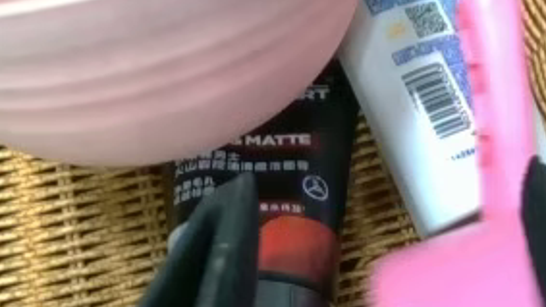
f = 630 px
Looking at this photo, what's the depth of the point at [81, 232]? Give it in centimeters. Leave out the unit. 22.9
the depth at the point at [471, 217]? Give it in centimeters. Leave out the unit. 19.2
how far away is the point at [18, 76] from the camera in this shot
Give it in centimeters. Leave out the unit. 14.0
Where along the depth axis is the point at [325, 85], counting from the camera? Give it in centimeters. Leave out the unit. 22.3
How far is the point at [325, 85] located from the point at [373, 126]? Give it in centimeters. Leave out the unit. 2.3
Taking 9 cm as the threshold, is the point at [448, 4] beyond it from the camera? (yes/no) Yes.
